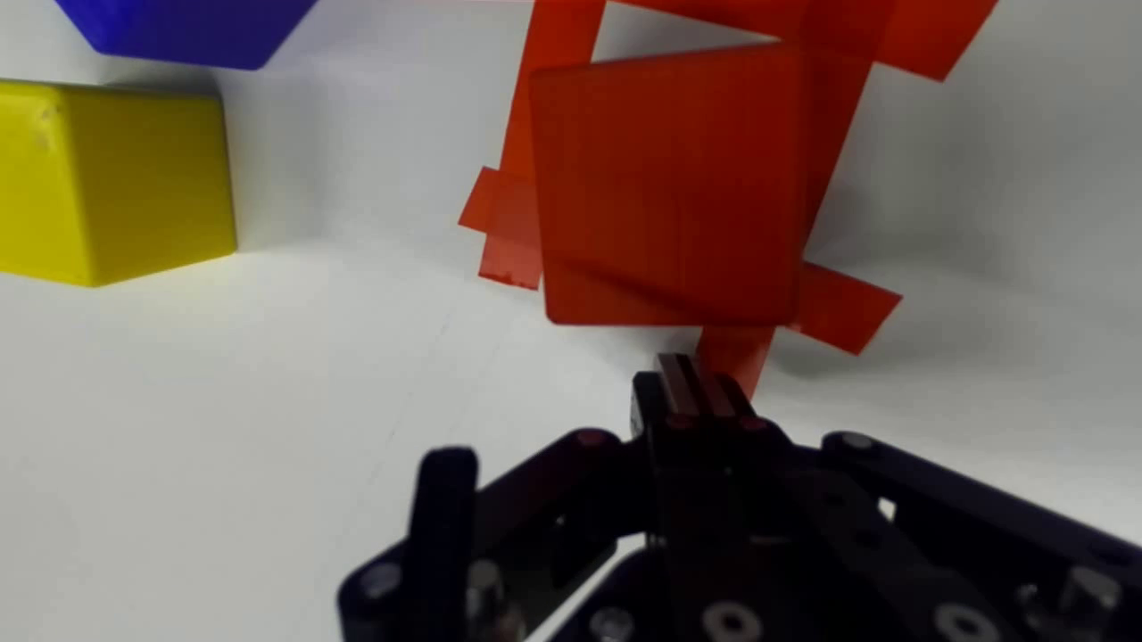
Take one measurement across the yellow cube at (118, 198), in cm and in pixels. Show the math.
True span ≈ 4.9 cm
Endpoints: (118, 89), (118, 282)
Span in pixels = 282 - 89 = 193 px
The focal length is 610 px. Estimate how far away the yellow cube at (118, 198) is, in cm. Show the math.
Distance = focal length × true span / span in pixels = 610 × 4.9 / 193 = 15.5 cm
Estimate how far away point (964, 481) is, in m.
0.11
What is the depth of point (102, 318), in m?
0.23
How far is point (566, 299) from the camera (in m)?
0.12
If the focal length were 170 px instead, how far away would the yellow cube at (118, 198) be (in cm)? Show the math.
Distance = focal length × true span / span in pixels = 170 × 4.9 / 193 = 4.3 cm
